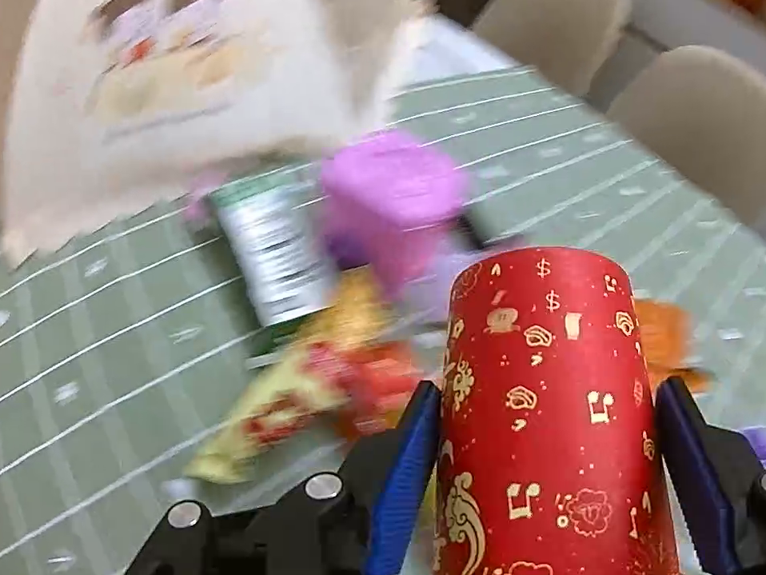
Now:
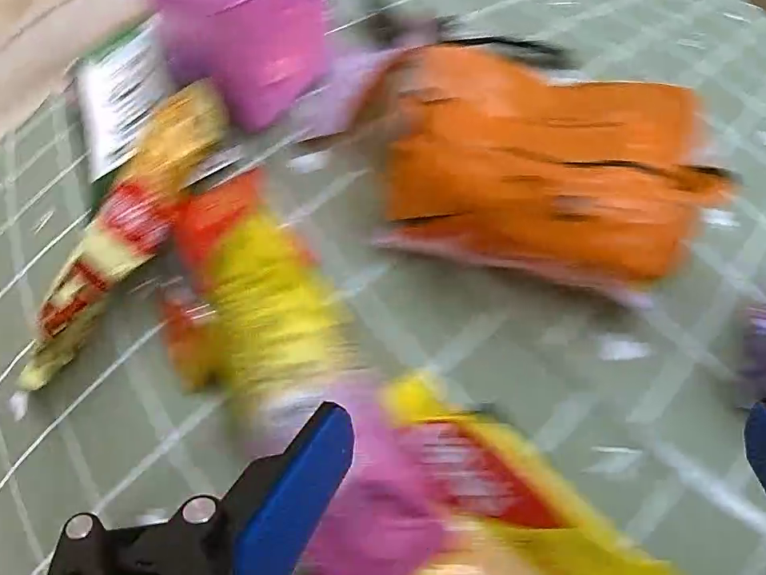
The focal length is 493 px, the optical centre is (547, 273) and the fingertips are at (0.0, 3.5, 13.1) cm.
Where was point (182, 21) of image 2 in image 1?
[351, 217]
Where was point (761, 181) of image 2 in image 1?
[719, 367]
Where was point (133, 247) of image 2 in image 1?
[339, 391]
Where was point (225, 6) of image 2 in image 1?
[404, 228]
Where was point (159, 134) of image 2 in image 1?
[348, 311]
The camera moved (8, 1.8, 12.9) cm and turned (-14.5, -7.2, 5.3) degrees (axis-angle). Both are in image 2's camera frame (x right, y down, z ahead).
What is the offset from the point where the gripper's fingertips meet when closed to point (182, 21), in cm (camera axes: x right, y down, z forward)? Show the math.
Same point in image 1: (351, 217)
Lens distortion: too large to triangulate
Depth by eye ~ 15.5 cm
Right of the camera ~ -16.6 cm
Down from the camera ~ -11.4 cm
From the fingertips = (right, down, depth) - fingertips = (-16.6, -11.4, 15.5) - (0.0, 3.5, 13.1) = (-16.6, -14.9, 2.4) cm
Between the fingers? no
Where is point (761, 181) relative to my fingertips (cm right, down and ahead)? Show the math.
Same point in image 1: (719, 367)
Lens distortion: too large to triangulate
Depth by eye ~ 27.6 cm
Right of the camera ~ 13.0 cm
Down from the camera ~ -5.6 cm
From the fingertips = (right, down, depth) - fingertips = (13.0, -5.6, 27.6) - (0.0, 3.5, 13.1) = (13.0, -9.1, 14.5) cm
Between the fingers? no
